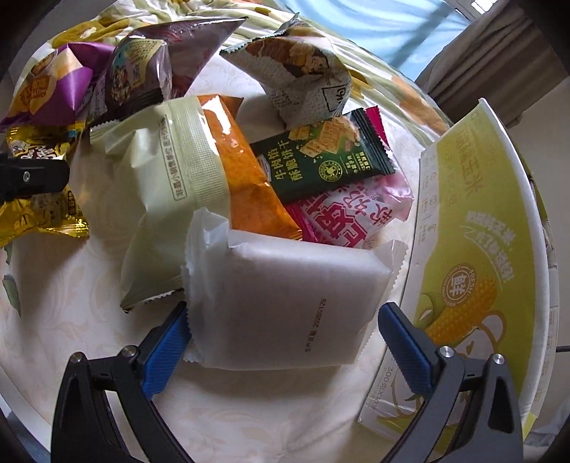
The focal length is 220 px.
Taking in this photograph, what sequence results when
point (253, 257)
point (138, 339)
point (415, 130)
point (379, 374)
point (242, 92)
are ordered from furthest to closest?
point (415, 130), point (242, 92), point (379, 374), point (138, 339), point (253, 257)

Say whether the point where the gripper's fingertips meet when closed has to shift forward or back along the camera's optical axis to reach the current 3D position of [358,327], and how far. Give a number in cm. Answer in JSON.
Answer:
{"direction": "back", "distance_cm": 3.5}

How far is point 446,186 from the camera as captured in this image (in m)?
0.149

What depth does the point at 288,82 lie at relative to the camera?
0.116m

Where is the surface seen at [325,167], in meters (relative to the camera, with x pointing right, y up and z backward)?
(0.023, 0.044, -0.120)

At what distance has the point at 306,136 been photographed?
0.405 ft

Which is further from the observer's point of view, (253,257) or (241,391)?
(241,391)

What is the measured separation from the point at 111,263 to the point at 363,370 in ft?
0.586

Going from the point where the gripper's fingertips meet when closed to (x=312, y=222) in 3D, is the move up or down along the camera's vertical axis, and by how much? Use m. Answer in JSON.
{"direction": "up", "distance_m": 0.048}

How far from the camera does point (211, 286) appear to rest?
75mm

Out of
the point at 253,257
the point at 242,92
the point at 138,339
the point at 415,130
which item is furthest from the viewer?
the point at 415,130

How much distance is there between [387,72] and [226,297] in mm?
924

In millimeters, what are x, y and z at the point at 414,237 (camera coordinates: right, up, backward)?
(118, 4, -174)

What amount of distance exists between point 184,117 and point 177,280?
7.3cm

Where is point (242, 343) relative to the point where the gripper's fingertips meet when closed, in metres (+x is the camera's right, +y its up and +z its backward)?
(-0.019, -0.005, 0.047)

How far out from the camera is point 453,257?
0.118 m

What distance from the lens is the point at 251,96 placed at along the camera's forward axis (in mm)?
174

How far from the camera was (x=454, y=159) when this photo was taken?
14.6 centimetres

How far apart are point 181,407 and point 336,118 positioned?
206mm

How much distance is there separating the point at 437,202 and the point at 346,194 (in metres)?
0.108

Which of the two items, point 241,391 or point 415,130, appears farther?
point 415,130

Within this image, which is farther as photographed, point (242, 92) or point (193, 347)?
point (242, 92)

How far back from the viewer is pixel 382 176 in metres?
0.119

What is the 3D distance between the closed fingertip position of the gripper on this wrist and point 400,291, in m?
0.097

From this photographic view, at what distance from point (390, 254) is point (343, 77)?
0.114 metres

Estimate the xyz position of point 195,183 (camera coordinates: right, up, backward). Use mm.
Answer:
(-35, 23, -77)

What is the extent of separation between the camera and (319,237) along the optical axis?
12.7 centimetres
